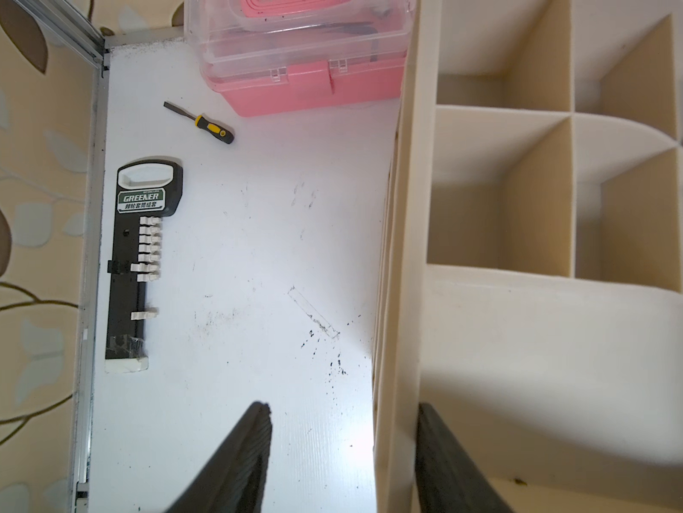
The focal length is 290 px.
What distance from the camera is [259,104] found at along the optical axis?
15.44 inches

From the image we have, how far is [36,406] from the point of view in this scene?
1.266 feet

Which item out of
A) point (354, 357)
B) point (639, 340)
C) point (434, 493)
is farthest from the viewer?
point (354, 357)

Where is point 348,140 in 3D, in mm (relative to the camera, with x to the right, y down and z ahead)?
(9, -153, 403)

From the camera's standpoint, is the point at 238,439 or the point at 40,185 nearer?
the point at 238,439

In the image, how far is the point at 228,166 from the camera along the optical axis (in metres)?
0.416

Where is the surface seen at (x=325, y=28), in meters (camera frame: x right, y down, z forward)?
(-0.017, -0.234, 0.312)

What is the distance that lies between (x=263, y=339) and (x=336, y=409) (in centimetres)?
12.7

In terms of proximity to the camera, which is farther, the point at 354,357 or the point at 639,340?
the point at 354,357

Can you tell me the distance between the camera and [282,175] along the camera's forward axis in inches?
16.01

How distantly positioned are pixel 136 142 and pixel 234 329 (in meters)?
0.311

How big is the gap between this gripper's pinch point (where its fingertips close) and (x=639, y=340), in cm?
14.0

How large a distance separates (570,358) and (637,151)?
9.6 cm

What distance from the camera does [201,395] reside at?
1.251 feet

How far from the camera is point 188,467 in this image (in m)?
0.372

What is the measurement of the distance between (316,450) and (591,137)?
0.389 m

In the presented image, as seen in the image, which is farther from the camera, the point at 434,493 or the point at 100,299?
the point at 100,299

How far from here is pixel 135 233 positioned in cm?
40.4

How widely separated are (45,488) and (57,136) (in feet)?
1.561

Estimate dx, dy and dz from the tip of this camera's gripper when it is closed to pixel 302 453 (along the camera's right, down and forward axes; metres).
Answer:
(-0.049, 0.182, 0.265)

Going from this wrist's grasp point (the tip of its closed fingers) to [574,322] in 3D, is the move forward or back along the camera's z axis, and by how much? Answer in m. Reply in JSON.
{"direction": "forward", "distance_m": 0.036}

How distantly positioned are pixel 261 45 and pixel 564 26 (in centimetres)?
29.6

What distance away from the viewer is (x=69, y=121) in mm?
461

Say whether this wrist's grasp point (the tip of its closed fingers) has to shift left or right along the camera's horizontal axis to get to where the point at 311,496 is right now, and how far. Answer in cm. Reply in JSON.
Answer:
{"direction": "left", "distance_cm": 3.7}

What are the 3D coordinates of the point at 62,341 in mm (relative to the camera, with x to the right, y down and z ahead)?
(-413, 117, 422)

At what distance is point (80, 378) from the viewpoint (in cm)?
42.6

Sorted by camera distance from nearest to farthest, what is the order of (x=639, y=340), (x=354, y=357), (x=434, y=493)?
(x=434, y=493)
(x=639, y=340)
(x=354, y=357)
